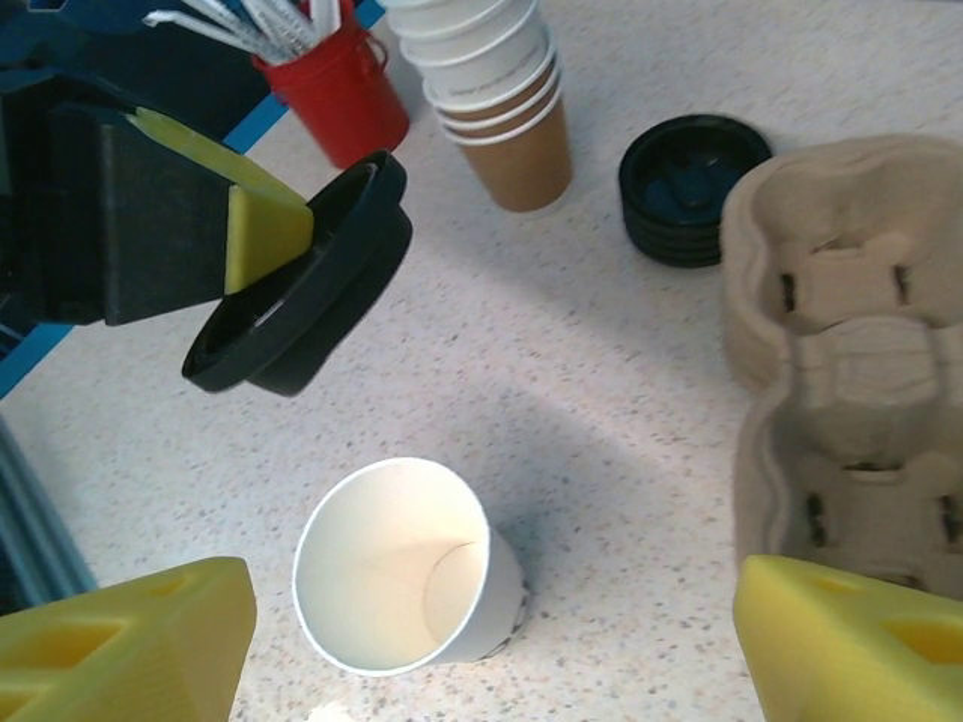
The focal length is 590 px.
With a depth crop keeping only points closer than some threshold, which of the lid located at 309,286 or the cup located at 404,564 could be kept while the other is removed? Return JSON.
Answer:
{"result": "the lid"}
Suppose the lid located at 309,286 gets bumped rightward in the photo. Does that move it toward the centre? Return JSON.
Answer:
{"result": "yes"}
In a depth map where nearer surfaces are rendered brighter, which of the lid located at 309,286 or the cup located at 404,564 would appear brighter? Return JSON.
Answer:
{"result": "the lid"}
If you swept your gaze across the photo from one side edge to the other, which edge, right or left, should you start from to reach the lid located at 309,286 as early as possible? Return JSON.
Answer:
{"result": "left"}
